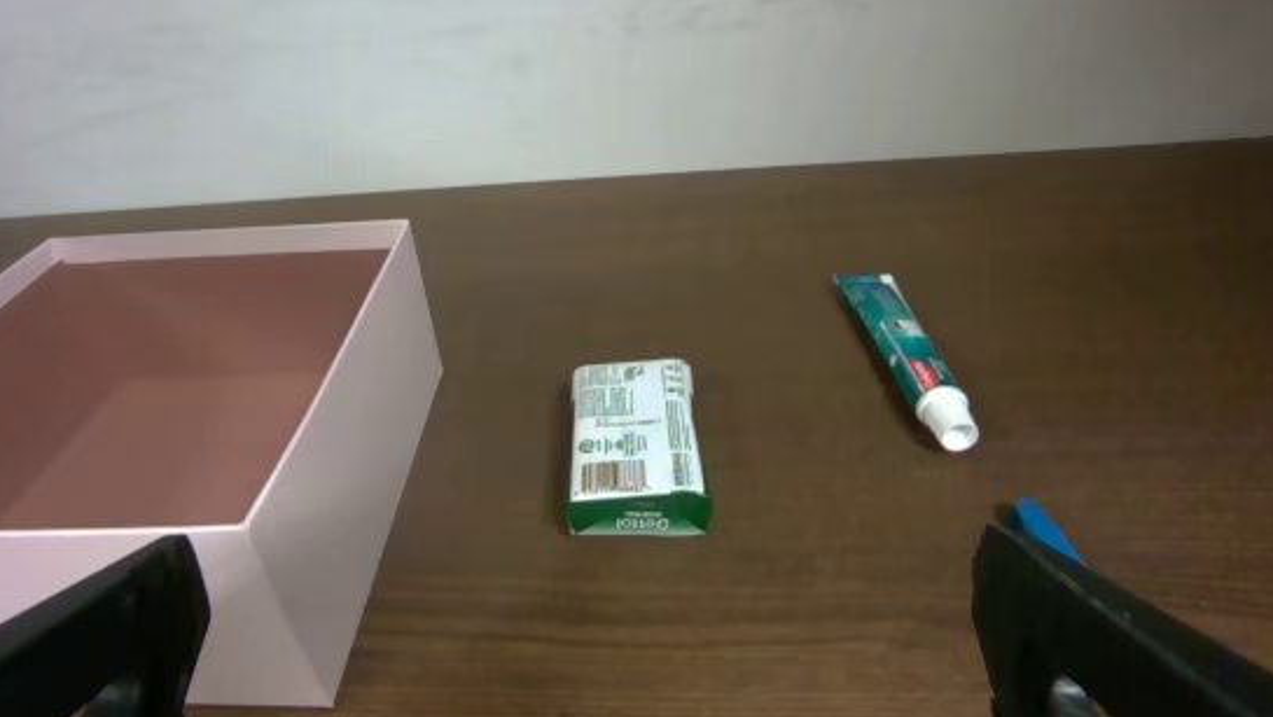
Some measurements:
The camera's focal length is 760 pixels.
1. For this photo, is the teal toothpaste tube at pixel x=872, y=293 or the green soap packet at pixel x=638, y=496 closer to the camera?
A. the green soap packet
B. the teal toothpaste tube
A.
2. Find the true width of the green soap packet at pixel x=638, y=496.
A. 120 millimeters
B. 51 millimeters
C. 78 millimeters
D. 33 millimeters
B.
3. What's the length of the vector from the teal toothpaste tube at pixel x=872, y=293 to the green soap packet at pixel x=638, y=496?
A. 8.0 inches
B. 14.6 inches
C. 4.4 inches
A.
